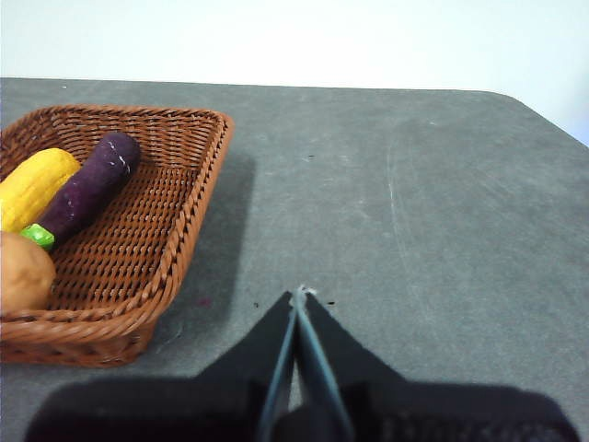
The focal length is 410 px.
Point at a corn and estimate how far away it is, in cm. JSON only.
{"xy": [35, 187], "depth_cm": 30.5}
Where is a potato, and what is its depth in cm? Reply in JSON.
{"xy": [20, 272], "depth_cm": 22.3}
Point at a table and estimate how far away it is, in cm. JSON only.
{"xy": [442, 212], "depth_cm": 40.1}
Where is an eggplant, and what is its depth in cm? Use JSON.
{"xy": [85, 189], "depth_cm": 31.4}
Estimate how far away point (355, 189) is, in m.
0.430
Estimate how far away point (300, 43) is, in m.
0.668
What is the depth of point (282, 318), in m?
0.106
